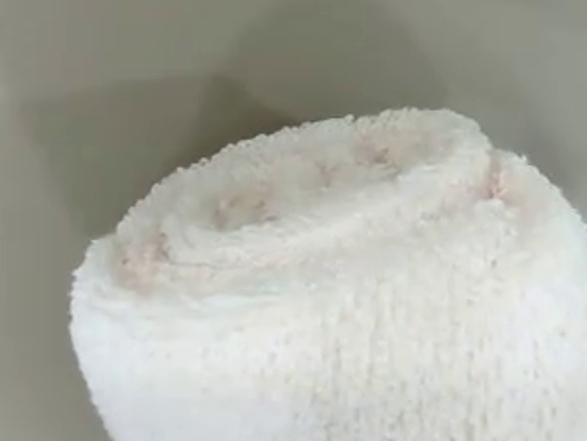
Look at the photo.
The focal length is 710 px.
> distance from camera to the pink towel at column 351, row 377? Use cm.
7.7
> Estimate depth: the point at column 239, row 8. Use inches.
5.2
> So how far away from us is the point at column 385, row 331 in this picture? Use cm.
7.8
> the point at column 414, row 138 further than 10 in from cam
Nope.
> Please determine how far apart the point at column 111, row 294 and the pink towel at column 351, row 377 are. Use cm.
3.2
